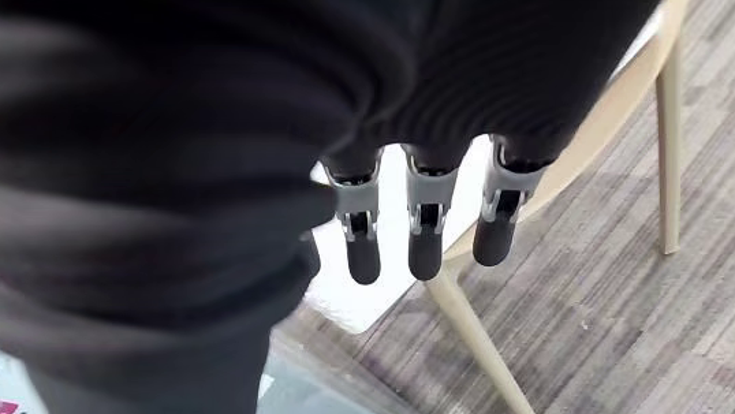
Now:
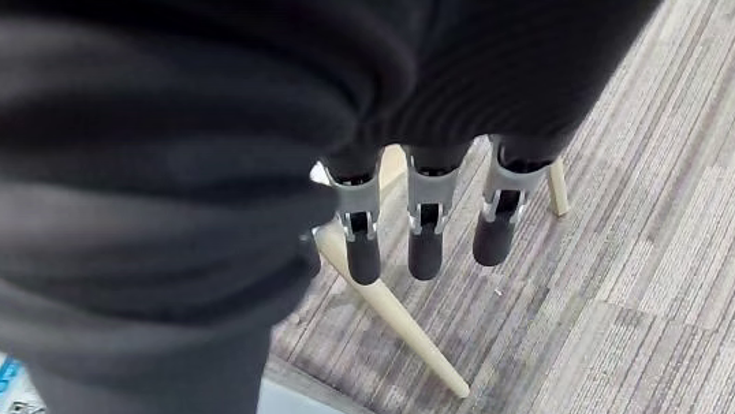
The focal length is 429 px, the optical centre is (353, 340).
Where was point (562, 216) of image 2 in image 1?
[668, 255]
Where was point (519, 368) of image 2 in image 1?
[596, 409]
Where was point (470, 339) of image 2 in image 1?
[546, 370]
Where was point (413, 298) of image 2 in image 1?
[490, 317]
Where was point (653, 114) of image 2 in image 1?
out of view
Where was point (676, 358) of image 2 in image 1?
out of view
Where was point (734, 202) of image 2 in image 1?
out of view
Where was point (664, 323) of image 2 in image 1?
out of view
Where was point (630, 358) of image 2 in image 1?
out of view
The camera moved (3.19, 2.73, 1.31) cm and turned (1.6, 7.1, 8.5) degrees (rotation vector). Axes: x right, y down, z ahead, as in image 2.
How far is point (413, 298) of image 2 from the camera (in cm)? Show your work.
In image 1: (490, 317)
Lens distortion: small
With the camera's turn undone = (490, 317) rotated by (-1.6, -7.1, -8.5) degrees = (430, 314)
Parallax in x = 430 - 413 = 17 px
Pixels from centre = 430 - 353 = 77 px
Depth = (focal length × move right - pixels from centre × move ahead) / parallax = (429 × 3.19 - 77 × 1.31) / 17 = (1368.51 - 100.87) / 17 = 1267.64 / 17 = 74.6 cm
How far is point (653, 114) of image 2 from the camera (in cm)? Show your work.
In image 1: out of view, so can't triangulate
Estimated depth ≈ 67.3 cm
